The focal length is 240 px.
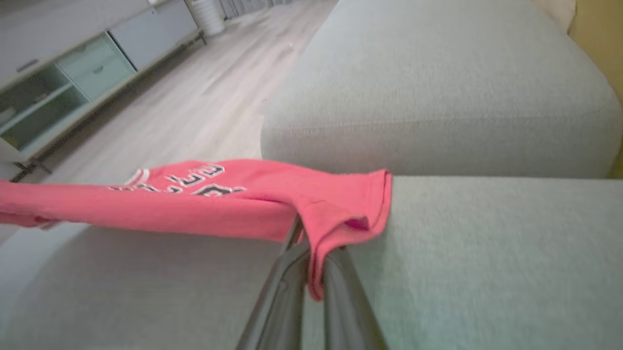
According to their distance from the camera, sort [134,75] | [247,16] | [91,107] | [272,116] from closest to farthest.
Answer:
[272,116] → [91,107] → [134,75] → [247,16]

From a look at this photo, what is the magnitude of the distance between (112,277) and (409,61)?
1.669 feet

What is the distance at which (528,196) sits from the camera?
198 mm

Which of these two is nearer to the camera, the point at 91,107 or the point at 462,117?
the point at 462,117

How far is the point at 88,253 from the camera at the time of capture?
274 mm

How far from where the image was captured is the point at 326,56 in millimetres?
510

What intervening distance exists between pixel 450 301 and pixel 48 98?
2.29 m

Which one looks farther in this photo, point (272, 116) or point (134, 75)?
point (134, 75)

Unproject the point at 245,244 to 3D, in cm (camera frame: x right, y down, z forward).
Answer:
(-6.2, 4.7, 22.1)

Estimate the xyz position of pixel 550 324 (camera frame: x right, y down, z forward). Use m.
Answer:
(0.134, 0.074, 0.127)

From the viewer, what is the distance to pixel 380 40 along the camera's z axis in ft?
1.57

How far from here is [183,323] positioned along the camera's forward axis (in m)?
0.18

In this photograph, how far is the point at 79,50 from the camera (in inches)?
60.49

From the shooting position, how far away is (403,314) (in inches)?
5.87

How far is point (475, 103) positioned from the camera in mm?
321

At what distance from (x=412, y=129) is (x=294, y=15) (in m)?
2.75

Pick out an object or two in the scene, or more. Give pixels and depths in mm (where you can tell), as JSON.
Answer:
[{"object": "grey sofa cushion", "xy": [487, 253], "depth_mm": 165}, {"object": "garment", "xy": [195, 203]}, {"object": "low cabinet", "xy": [73, 72], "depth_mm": 1521}]

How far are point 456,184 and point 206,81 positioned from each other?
6.511 feet
